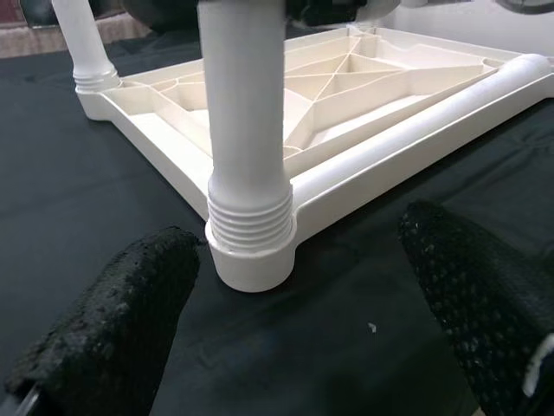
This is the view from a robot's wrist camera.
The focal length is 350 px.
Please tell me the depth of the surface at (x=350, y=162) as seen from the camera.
Around 9.7 in.
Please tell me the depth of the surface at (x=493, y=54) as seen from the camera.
Around 16.4 in.
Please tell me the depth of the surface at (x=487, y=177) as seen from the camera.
Around 12.3 in.
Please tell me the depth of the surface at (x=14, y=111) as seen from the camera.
Around 18.1 in.
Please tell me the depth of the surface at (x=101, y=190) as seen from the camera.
Around 12.6 in.
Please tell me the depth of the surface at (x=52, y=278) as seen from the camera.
Around 9.6 in.
